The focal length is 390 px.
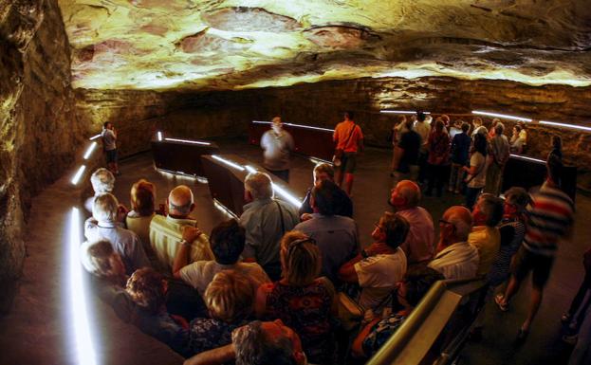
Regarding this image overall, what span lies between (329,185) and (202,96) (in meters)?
13.1

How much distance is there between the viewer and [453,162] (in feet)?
23.9

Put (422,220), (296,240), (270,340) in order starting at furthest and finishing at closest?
1. (422,220)
2. (296,240)
3. (270,340)

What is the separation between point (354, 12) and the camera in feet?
15.4

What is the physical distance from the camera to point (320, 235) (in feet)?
10.00

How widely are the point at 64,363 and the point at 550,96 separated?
11.2m

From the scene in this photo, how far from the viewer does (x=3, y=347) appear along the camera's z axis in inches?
96.3

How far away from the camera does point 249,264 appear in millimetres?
2576

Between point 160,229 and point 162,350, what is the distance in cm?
99

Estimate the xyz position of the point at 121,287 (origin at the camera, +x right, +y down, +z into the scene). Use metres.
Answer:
(-1.08, 0.66, 2.42)

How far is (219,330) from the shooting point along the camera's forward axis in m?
2.02

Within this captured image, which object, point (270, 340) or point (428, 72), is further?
point (428, 72)

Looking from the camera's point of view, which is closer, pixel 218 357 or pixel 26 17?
pixel 218 357

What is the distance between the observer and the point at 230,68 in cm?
872

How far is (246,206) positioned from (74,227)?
77.0 inches

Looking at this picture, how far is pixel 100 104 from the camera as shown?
1048cm

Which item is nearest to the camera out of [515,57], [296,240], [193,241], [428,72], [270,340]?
[270,340]

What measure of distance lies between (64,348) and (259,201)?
69.2 inches

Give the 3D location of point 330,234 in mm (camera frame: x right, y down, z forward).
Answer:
(277, 412, 3061)

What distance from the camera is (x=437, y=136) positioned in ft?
23.7

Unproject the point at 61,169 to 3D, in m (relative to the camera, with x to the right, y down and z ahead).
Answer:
(-3.97, -0.22, 6.56)

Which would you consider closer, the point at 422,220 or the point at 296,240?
the point at 296,240

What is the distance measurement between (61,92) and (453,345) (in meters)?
7.49
